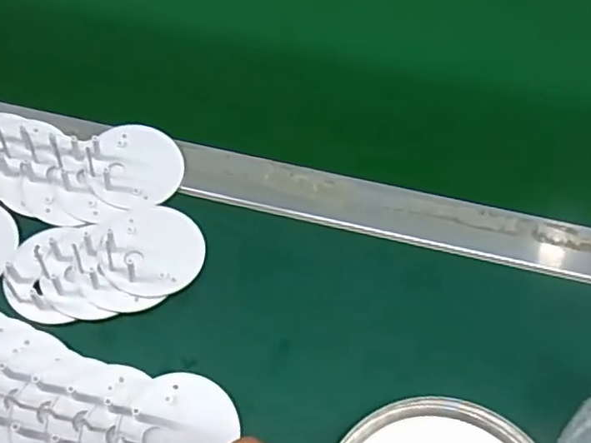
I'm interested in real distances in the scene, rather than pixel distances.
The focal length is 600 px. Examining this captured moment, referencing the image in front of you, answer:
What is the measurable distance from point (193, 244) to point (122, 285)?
0.163 ft

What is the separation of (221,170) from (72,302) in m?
0.129

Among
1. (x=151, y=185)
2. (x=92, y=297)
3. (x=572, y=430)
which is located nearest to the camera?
(x=572, y=430)

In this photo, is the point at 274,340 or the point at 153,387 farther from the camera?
the point at 274,340

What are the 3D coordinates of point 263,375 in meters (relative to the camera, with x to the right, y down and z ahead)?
(-0.019, 0.091, 0.354)

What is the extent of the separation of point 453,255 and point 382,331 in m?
0.066

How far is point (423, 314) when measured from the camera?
0.378m

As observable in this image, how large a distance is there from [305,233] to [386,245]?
0.052 metres

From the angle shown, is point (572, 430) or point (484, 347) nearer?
point (572, 430)

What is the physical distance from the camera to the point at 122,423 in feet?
1.015

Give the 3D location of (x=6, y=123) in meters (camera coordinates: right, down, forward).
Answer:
(-0.189, -0.064, 0.392)

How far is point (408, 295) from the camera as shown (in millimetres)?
379

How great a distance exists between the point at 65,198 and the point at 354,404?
0.221 m

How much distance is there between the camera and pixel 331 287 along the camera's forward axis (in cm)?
37.7

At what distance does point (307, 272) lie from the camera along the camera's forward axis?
374mm

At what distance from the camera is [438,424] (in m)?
0.327

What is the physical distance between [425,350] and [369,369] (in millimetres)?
37

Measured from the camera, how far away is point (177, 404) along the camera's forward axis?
31.6 centimetres

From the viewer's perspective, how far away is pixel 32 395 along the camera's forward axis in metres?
0.312

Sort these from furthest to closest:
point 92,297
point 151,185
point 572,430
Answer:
point 151,185
point 92,297
point 572,430

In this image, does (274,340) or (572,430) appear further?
(274,340)

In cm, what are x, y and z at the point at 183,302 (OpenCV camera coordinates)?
(-6.6, 4.8, 35.5)

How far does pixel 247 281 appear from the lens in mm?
364
